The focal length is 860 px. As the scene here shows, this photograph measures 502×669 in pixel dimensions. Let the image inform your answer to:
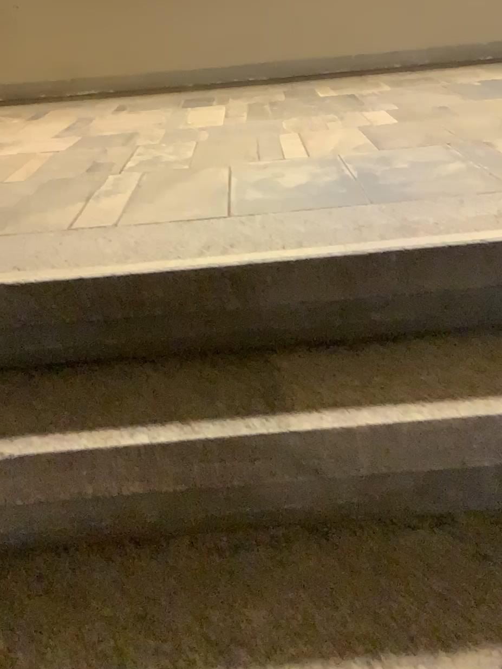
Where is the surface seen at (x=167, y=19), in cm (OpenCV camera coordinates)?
(-41, -155, 420)

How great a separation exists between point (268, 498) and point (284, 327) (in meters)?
0.31

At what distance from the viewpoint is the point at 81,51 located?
4.24 meters

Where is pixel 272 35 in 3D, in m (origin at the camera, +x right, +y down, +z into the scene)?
(0.11, -1.48, 4.23)

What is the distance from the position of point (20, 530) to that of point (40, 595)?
14 cm

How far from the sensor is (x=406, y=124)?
8.25 ft

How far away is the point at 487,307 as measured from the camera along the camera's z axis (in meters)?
1.43

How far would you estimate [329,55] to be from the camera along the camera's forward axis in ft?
14.0

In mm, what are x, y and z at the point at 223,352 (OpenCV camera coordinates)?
(-46, 29, 1450)

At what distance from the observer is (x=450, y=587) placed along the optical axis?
1.11m

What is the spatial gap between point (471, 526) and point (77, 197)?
1162 millimetres

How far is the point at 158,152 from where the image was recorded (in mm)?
2420

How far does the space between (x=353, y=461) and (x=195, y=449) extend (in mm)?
216

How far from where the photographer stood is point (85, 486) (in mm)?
1203

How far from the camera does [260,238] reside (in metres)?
1.51

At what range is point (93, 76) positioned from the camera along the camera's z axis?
427 centimetres

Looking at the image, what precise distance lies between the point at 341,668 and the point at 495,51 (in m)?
3.87

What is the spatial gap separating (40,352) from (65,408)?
0.69ft
